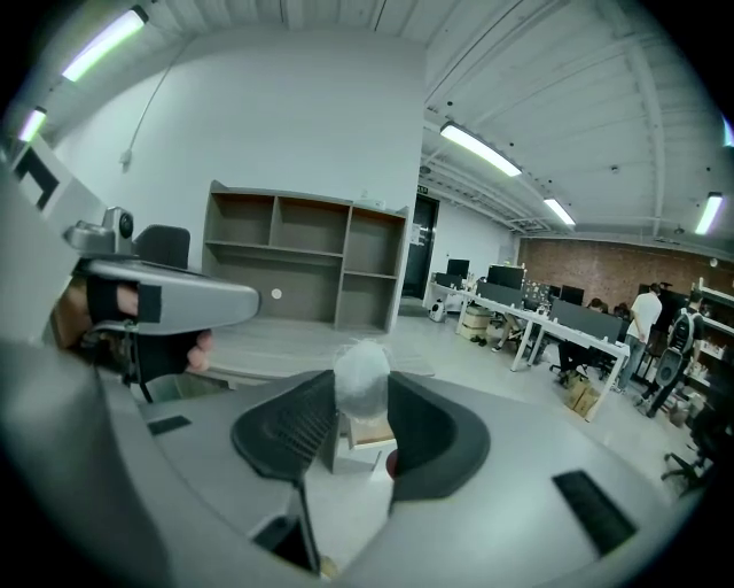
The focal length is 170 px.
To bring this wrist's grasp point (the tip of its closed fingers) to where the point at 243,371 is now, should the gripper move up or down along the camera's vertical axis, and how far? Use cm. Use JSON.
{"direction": "down", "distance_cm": 18.2}

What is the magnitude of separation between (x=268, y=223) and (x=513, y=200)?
13.893 ft

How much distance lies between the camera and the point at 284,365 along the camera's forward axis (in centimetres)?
47.4

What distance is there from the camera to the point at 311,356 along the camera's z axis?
0.548 metres

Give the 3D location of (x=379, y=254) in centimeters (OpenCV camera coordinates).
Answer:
(7.7, -18.0, 87.1)

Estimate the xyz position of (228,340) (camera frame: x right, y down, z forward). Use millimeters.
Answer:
(-500, 189, 529)

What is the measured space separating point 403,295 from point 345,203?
350.9 cm

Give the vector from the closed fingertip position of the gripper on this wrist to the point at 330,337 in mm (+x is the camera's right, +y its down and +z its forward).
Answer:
(-135, 151, 609)

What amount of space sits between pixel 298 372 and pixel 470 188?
13.763 ft

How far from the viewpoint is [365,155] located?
747 millimetres

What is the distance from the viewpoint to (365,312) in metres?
0.921

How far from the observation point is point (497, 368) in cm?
179.0

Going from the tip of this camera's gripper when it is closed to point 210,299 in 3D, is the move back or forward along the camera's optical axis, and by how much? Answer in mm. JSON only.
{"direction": "back", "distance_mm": 26}

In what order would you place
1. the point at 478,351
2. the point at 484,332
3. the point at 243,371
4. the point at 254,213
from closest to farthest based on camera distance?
the point at 243,371, the point at 254,213, the point at 478,351, the point at 484,332

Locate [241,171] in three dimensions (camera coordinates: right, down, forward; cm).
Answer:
(-59.6, -57.3, 63.6)

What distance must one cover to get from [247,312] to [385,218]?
799mm

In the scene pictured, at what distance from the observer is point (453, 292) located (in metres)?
3.055

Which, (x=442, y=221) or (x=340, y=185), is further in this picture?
(x=442, y=221)

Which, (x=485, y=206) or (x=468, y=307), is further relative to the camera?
(x=485, y=206)

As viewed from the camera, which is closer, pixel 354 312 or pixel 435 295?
pixel 354 312

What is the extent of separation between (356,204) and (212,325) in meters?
0.707

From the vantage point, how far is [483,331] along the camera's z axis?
2.681 m

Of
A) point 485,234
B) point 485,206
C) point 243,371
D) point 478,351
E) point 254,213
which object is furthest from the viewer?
point 485,234

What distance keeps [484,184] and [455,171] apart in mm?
667

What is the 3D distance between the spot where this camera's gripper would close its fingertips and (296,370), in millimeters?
447

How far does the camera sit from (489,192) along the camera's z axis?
2640 millimetres

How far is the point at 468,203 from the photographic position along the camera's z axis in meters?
3.302
